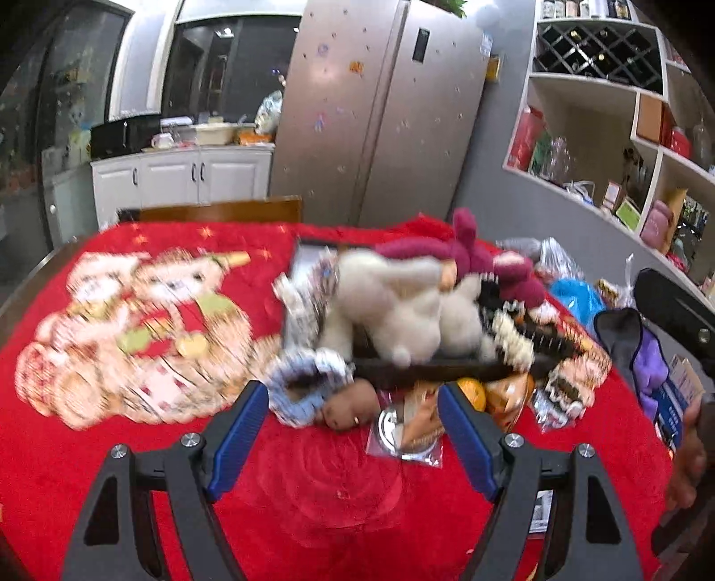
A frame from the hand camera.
<question>By what amount is the spot at pixel column 366, row 90 deeper than the spot at pixel column 181, row 282 in cm? Digits only.</question>
<answer>60.5</answer>
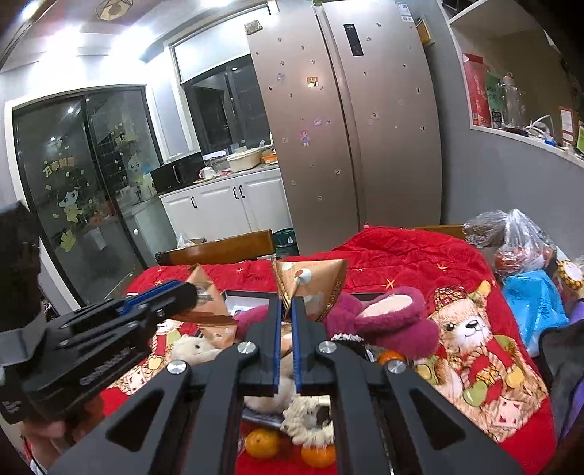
<question>By what amount is the magenta plush toy near column 387, row 314 deeper than the matching tan packet near column 310, row 289 in cm? Digits only.</question>
<answer>8.5</answer>
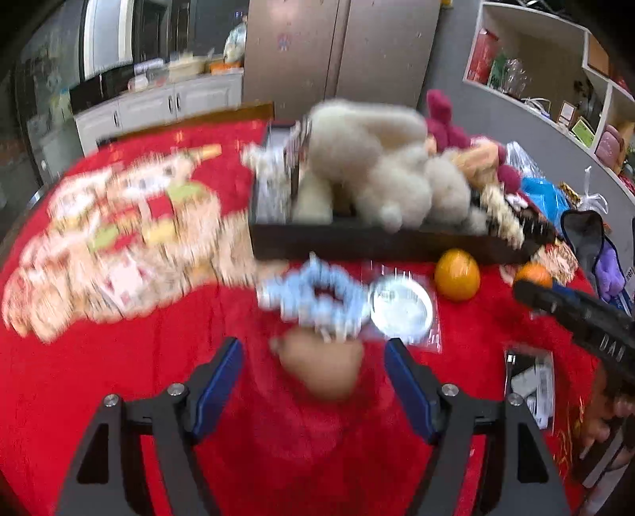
<question>By what amount is the spot at pixel column 210, row 123 deeper than the spot at pixel column 208, row 286 in cm? Digits only.</question>
<answer>30.0</answer>
